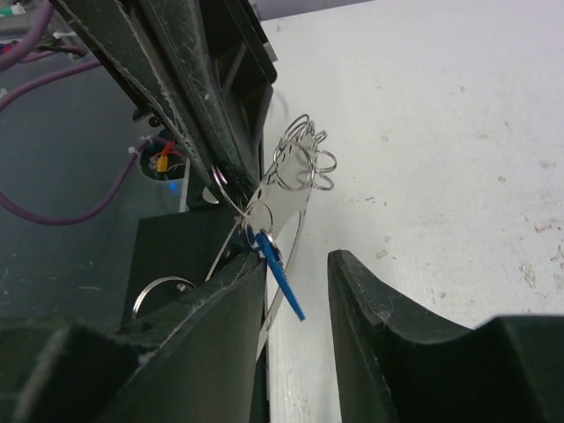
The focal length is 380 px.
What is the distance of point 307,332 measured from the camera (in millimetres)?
322

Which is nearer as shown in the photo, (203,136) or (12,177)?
(203,136)

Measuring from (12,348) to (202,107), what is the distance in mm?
107

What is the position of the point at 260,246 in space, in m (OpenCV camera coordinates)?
(-0.008, 0.012, 0.138)

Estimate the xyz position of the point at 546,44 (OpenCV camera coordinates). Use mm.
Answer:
(332, -210, 456)

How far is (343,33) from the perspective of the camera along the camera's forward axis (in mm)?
547

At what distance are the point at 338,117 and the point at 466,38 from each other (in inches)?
8.48

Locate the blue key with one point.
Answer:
[283, 278]

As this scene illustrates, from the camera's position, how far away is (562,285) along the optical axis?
0.299 m

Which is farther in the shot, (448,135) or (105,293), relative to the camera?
(448,135)

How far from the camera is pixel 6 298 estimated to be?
0.401 metres

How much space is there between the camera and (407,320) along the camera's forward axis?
78 mm

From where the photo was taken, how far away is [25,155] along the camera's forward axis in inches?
20.62

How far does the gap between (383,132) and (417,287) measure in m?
0.187

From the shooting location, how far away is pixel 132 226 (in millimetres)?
423

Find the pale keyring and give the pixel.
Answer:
(271, 207)

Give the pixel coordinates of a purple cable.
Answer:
(48,219)

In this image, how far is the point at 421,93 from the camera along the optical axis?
451 millimetres

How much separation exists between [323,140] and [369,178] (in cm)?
7.5
